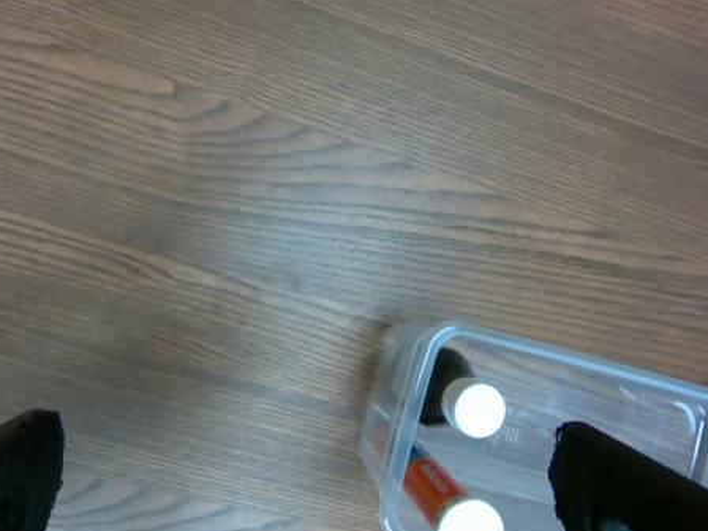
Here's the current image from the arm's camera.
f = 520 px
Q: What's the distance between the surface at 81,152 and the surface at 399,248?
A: 240 mm.
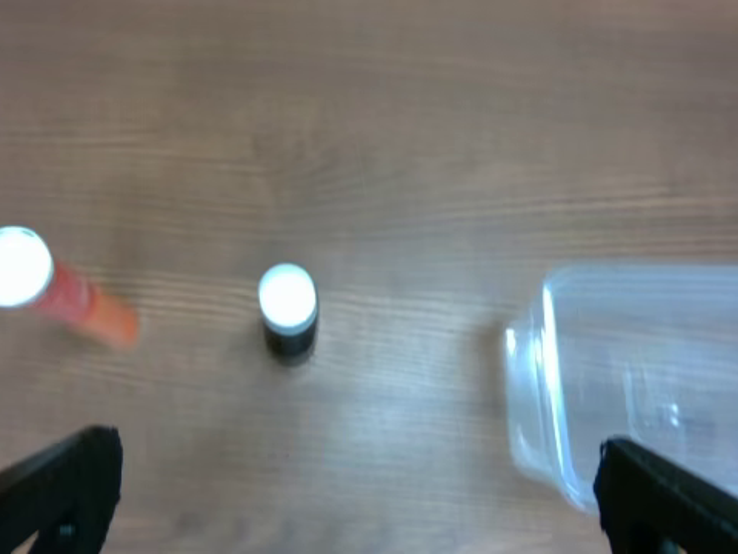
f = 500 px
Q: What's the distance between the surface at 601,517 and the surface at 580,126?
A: 417 mm.
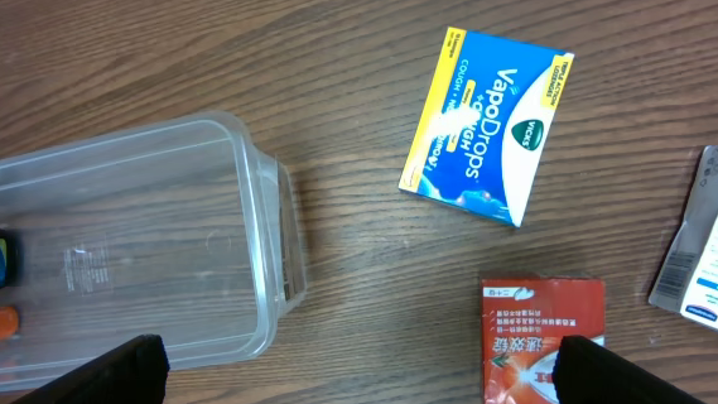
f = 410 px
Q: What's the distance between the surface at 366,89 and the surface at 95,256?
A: 265 mm.
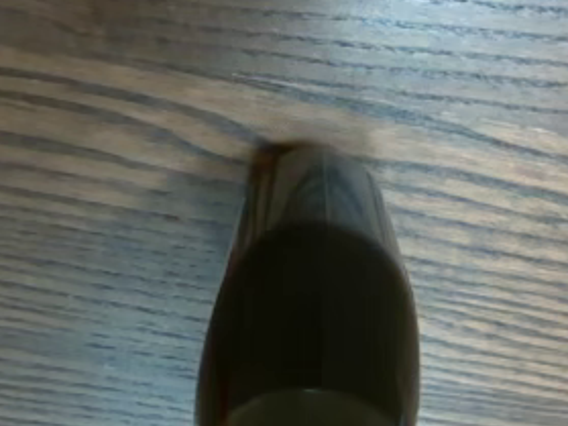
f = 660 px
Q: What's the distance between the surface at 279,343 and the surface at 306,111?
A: 71 mm.
